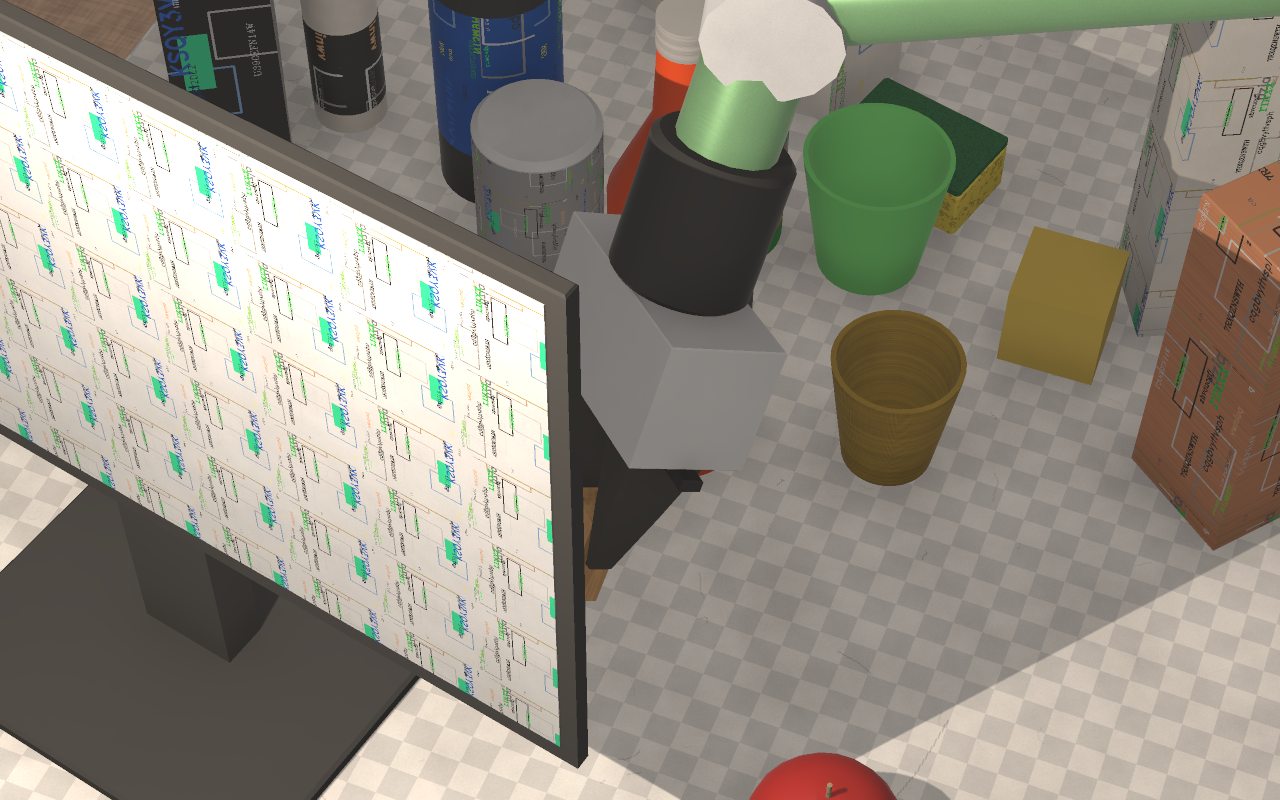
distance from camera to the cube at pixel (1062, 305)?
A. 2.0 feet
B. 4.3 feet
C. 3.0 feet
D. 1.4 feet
B
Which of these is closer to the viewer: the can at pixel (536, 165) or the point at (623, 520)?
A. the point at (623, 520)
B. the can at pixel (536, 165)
A
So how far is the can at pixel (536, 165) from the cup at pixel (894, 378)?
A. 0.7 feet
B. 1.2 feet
A
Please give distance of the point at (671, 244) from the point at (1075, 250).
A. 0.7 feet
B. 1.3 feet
B
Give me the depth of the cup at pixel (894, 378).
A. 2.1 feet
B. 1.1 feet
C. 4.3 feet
C
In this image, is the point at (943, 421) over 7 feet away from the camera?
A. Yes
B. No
B
